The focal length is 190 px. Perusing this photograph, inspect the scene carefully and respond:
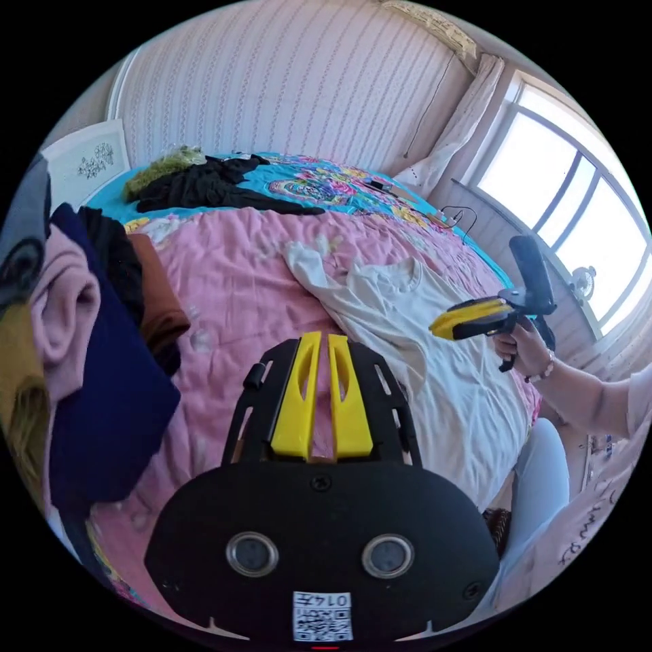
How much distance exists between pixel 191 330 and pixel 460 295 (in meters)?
0.739

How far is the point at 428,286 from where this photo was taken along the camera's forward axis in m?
0.498

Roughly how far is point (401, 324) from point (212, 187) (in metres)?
0.782

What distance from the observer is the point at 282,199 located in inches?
23.38

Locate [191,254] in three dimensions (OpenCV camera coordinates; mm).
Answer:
(-288, -163, 315)

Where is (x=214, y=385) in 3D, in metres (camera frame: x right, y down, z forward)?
(-0.155, 0.071, 0.221)

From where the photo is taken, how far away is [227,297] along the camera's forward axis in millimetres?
293

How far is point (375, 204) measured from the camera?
32.78 inches

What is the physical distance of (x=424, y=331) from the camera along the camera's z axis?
0.391 metres

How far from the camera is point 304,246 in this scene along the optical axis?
16.96 inches

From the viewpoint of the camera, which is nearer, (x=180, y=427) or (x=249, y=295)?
(x=180, y=427)

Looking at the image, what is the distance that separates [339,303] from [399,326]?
0.434 feet

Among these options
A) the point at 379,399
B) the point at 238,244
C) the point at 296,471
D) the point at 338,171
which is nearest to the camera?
the point at 296,471

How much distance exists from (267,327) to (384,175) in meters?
2.180

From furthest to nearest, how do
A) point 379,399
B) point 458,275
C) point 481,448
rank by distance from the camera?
point 458,275 → point 481,448 → point 379,399

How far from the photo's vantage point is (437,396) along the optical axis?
0.302m

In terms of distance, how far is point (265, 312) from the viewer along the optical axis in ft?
0.991

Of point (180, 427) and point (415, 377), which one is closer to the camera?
point (180, 427)

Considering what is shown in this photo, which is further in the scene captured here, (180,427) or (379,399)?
(180,427)

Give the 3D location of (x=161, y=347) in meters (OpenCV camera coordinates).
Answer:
(-0.231, 0.020, 0.200)

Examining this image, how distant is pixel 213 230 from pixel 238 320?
0.294 m

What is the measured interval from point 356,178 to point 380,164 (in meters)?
0.935

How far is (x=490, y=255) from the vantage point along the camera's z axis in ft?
4.689
